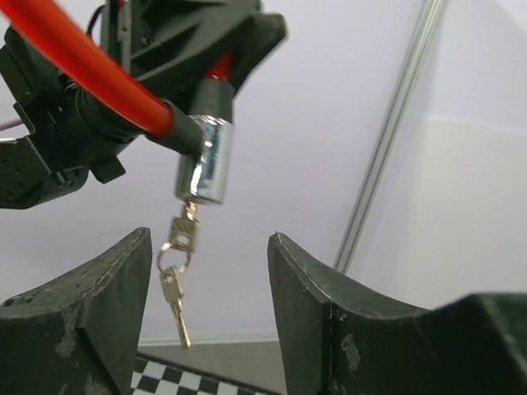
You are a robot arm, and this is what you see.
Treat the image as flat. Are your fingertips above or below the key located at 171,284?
Above.
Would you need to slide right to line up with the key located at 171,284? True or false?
False.
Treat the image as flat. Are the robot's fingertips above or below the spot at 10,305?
Above.
